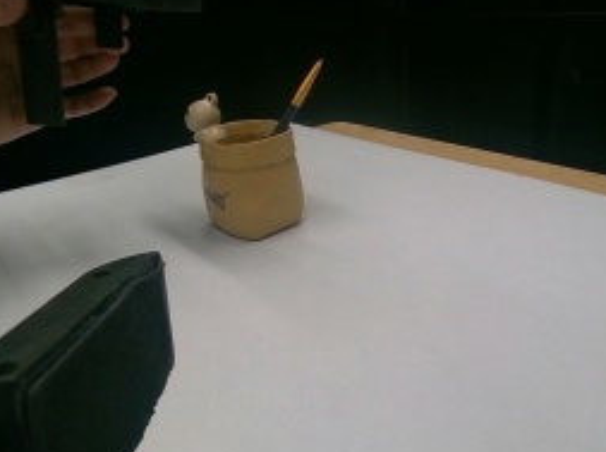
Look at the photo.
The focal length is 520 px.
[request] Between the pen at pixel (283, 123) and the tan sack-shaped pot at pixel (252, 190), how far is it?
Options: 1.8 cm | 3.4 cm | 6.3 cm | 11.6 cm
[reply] 6.3 cm
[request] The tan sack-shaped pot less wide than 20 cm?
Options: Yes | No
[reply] Yes
